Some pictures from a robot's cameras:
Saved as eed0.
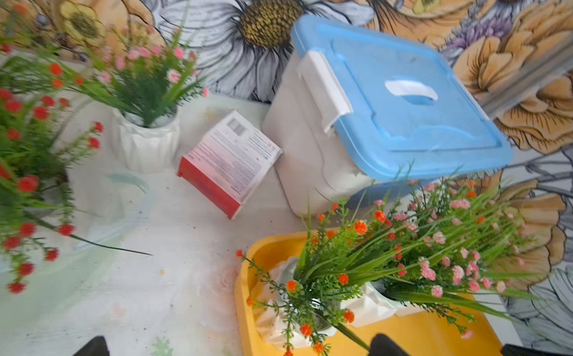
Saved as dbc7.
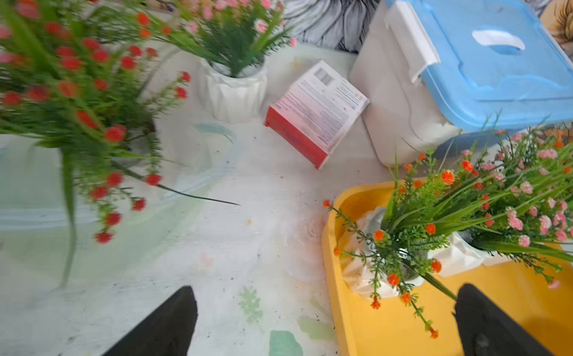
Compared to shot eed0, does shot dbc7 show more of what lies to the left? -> Yes
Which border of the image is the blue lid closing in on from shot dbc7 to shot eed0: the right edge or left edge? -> Left edge
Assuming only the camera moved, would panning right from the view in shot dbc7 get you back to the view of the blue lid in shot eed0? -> Yes
